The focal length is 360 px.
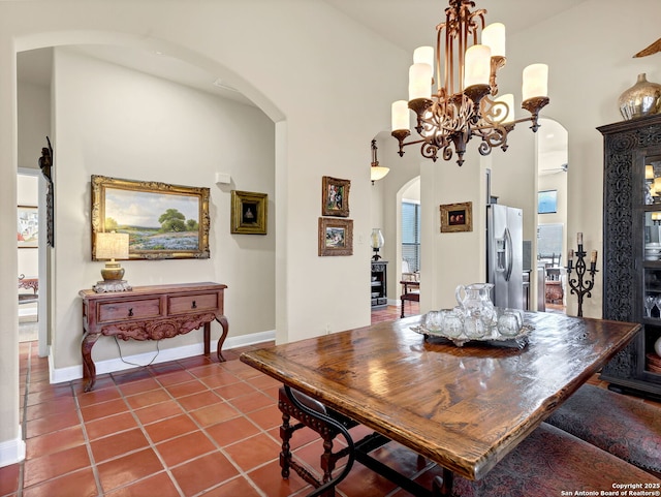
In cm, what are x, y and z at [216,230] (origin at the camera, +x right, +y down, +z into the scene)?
(-132, -20, 419)

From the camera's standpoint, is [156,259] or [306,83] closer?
[306,83]

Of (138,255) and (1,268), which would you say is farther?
(138,255)

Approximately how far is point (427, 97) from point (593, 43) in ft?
8.16

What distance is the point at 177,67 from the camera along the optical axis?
356cm

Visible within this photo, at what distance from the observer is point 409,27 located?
3.65 m

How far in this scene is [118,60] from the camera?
11.3ft

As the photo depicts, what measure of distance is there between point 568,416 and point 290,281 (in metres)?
2.09

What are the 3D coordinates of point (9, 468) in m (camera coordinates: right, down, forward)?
(-1.75, 1.20, 1.98)

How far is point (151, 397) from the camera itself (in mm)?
2922

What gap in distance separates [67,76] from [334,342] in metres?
3.44

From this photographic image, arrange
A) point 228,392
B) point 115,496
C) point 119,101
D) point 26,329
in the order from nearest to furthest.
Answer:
1. point 115,496
2. point 228,392
3. point 119,101
4. point 26,329

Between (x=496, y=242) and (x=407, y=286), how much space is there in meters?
2.65

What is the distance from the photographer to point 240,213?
14.2 ft

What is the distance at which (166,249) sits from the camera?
12.5ft

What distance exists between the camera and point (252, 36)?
2842mm

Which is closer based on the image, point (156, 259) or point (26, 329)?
point (156, 259)

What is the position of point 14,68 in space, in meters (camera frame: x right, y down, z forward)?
(-1.77, -1.01, 2.03)

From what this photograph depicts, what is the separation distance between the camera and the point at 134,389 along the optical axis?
3.10m

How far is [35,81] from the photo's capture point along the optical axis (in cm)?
374

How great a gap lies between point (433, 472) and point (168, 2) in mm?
3285

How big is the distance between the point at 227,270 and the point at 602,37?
14.3ft

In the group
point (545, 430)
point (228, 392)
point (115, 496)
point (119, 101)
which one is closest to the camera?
point (545, 430)
